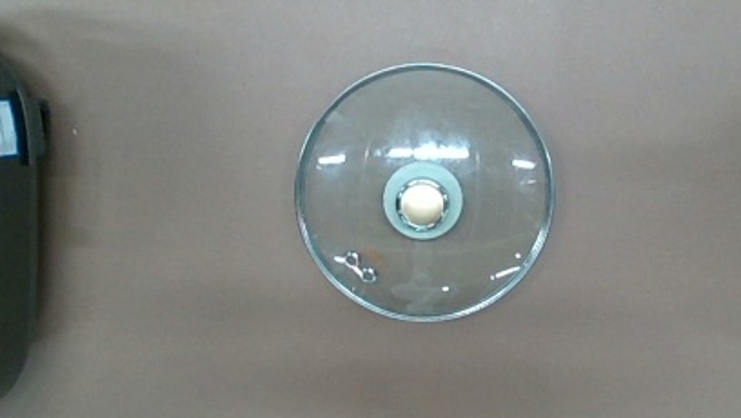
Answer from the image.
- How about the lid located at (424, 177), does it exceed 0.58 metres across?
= No
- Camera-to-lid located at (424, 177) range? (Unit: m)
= 0.635
